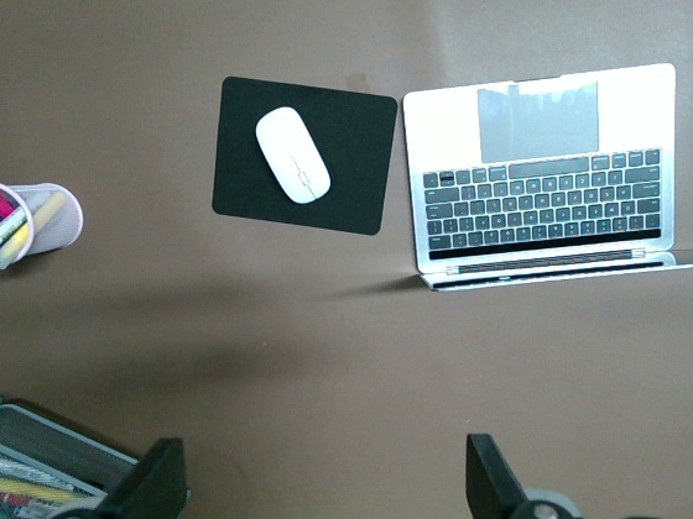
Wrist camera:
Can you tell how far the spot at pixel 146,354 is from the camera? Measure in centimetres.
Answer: That's 62.3 cm.
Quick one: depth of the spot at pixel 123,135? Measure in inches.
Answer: The depth is 22.8 in.
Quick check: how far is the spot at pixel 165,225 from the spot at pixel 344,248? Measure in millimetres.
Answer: Estimated: 223 mm.
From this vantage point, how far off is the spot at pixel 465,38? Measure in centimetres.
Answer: The spot at pixel 465,38 sits about 53.6 cm away.
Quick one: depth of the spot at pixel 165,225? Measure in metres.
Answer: Approximately 0.594 m.
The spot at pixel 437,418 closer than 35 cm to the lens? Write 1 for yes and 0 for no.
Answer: 0
